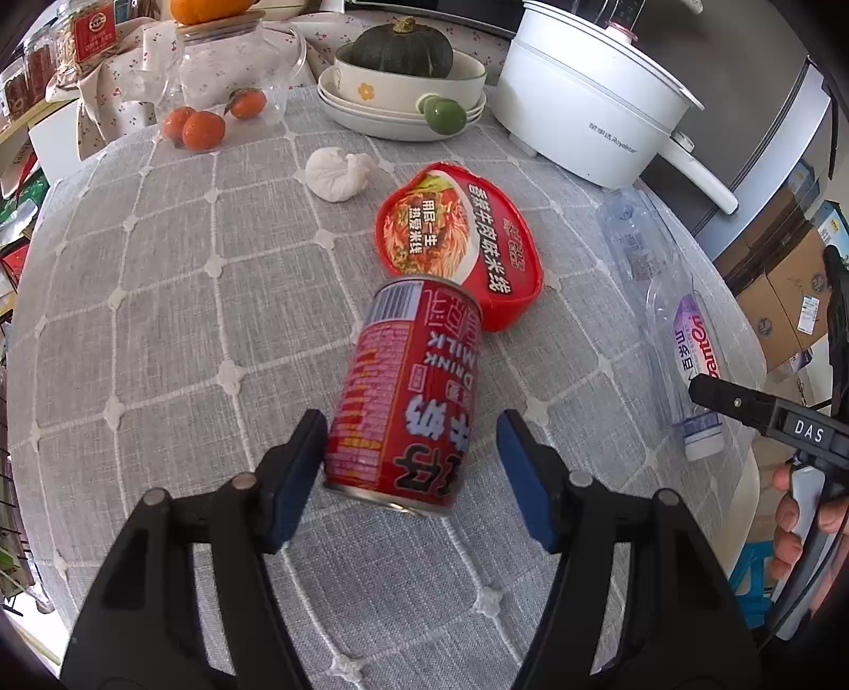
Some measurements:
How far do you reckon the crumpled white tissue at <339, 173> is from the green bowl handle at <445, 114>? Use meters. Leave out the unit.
0.091
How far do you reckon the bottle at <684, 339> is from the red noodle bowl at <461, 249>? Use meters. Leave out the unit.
0.160
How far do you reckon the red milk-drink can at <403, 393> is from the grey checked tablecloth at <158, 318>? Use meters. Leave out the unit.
0.143
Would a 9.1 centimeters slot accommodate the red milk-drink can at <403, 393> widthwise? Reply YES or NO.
YES.
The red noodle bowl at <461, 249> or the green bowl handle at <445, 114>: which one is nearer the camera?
red noodle bowl
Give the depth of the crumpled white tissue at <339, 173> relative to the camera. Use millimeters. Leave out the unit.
191
